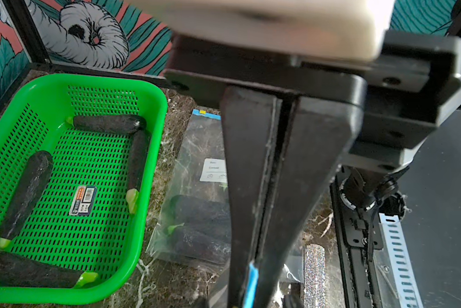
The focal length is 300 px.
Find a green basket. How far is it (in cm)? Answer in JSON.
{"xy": [95, 241], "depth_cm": 49.4}
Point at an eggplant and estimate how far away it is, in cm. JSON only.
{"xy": [34, 179], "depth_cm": 51.4}
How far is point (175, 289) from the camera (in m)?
0.471
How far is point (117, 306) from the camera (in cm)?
44.8
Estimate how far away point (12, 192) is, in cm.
50.6
